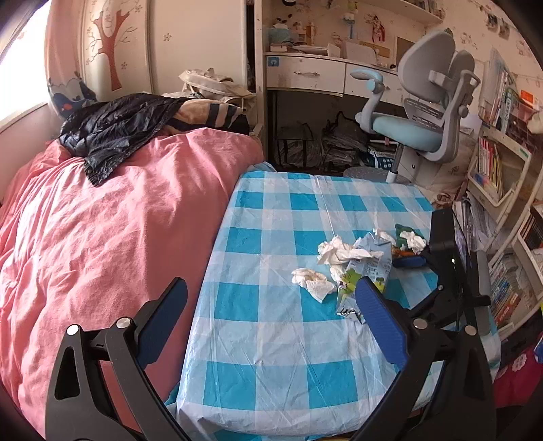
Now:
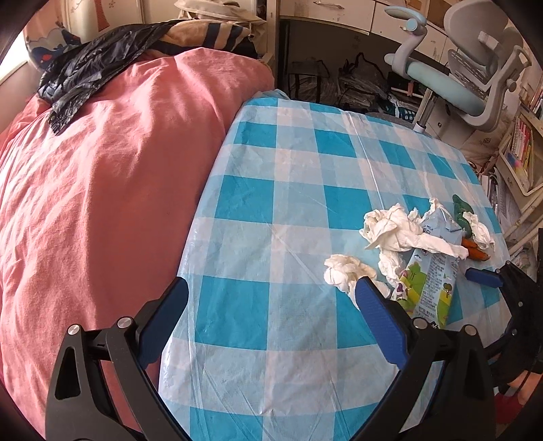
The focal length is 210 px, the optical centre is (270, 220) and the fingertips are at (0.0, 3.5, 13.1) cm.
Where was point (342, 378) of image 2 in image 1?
[308, 341]
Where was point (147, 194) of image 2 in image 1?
[182, 236]
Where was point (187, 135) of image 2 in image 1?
[204, 200]
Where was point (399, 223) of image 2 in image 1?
[337, 246]
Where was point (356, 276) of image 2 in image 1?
[311, 277]
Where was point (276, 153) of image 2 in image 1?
[262, 212]
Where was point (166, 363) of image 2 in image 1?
[193, 333]
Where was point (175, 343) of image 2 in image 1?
[201, 320]
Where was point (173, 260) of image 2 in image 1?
[200, 276]
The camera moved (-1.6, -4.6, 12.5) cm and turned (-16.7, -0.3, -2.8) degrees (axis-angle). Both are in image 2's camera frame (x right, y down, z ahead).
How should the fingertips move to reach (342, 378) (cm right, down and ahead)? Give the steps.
Match in image 1: (308, 341)
Lens distortion: too large to triangulate
Depth ≈ 12.0 cm
Right of the camera ≈ 5.5 cm
Down from the camera ≈ 12.2 cm
From the fingertips = (right, down, depth) - fingertips = (5.5, 12.2, 12.0) - (0.0, 3.5, 13.1) = (5.5, 8.7, -1.1) cm
Would closing now pinch that exact spot? no
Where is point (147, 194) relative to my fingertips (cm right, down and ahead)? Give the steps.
Match in image 1: (182, 236)
Lens distortion: too large to triangulate
Depth ≈ 17.9 cm
Right of the camera ≈ -12.0 cm
Down from the camera ≈ -2.5 cm
From the fingertips = (right, down, depth) - fingertips = (-12.0, -2.5, 17.9) - (0.0, 3.5, 13.1) = (-12.0, -6.0, 4.8) cm
Would closing now pinch that exact spot? no
